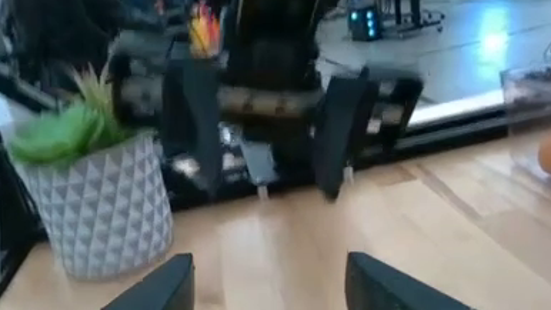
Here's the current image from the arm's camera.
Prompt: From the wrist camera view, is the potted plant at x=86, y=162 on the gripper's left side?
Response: Yes.

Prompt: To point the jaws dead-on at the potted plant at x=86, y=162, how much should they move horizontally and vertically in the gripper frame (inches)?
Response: Left by 6 in; down by 3 in.

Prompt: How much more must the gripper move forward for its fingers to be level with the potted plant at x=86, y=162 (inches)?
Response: 12 in.

